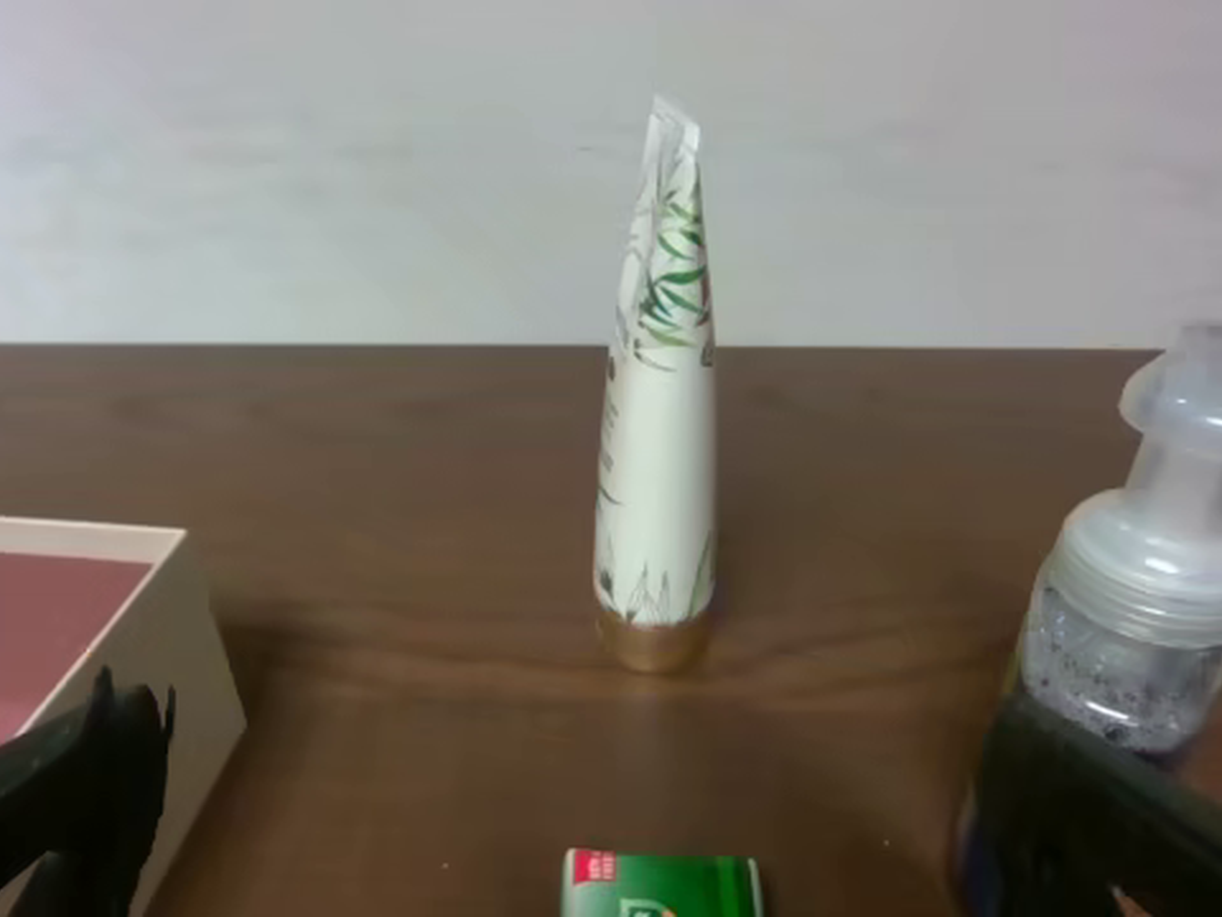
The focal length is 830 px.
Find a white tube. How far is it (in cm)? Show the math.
Pixel: (658, 411)
Opposite edges: (607, 384), (714, 384)
Span in pixels = 714 − 607 = 107 px
Real span ≈ 3.6 cm
Distance from the camera = focal length × real span / span in pixels = 830 × 3.6 / 107 = 27.9 cm
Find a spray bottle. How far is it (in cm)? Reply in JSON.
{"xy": [1149, 599], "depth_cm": 18.8}
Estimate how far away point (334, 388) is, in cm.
55.8
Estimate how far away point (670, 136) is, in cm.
24.9
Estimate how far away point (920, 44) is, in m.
0.492
